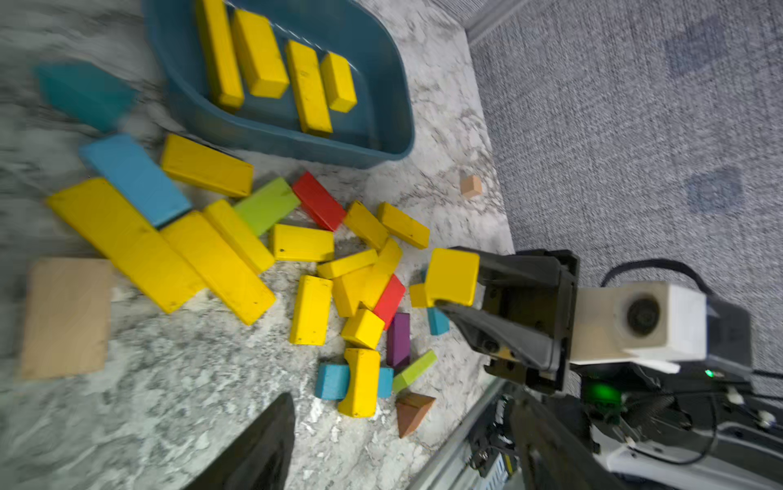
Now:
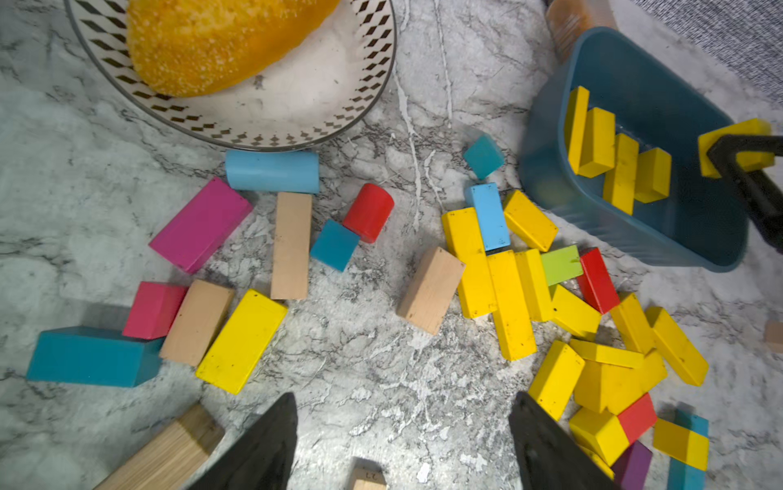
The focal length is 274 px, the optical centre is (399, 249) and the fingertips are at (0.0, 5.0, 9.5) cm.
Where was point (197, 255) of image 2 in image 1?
out of view
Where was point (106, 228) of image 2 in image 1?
out of view
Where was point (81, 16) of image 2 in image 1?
out of view
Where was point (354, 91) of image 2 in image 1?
out of view
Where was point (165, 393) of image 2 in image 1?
out of view
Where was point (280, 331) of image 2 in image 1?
out of view
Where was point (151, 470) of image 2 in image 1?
out of view
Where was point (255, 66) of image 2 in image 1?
out of view
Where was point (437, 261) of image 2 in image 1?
[46, 278]
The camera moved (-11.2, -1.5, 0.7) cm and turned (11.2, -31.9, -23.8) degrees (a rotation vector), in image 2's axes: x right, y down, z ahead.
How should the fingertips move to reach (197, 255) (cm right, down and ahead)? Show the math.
Match in image 1: out of view, so can't triangulate
Depth by eye ≈ 18.2 cm
Right of the camera = (x − centre x) × depth / focal length = (197 − 399) × 18.2 / 274 = -13.4 cm
Down from the camera = (y − centre y) × depth / focal length = (255 − 249) × 18.2 / 274 = 0.4 cm
Offset = (right, down, depth) − fingertips = (-13.4, 0.4, 18.2) − (0.0, 5.0, 9.5) = (-13.4, -4.6, 8.7) cm
Is that point where the fingertips would close? no
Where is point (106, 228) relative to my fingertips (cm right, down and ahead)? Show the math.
Match in image 1: out of view, so can't triangulate
Depth by eye ≈ 18.2 cm
Right of the camera = (x − centre x) × depth / focal length = (106 − 399) × 18.2 / 274 = -19.5 cm
Down from the camera = (y − centre y) × depth / focal length = (228 − 249) × 18.2 / 274 = -1.4 cm
Offset = (right, down, depth) − fingertips = (-19.5, -1.4, 18.2) − (0.0, 5.0, 9.5) = (-19.5, -6.4, 8.7) cm
Is that point where the fingertips would close? no
